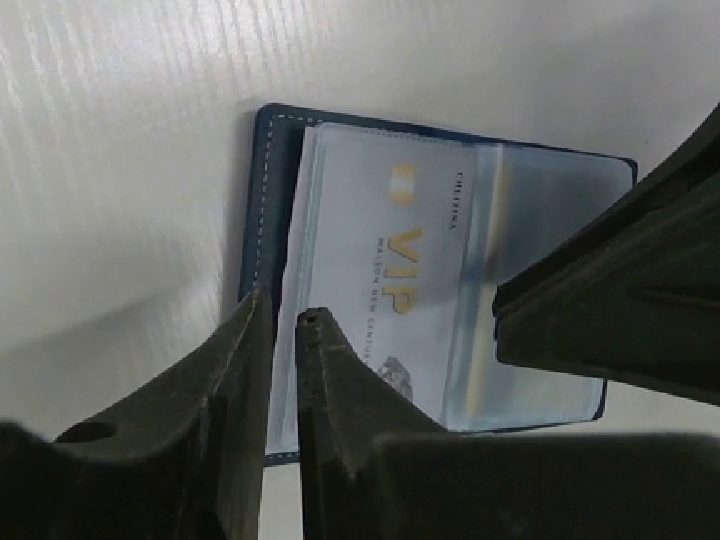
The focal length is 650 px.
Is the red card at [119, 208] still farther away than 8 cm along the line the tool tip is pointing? This image doesn't seem to have a red card in it.
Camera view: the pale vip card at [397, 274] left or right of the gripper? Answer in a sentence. Measured against the claw, the pale vip card at [397, 274] lies right.
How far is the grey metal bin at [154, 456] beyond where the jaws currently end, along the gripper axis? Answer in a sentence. I can't answer that: there isn't a grey metal bin in the photo.
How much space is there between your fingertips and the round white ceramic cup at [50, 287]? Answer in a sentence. This image doesn't seem to have a round white ceramic cup in it.
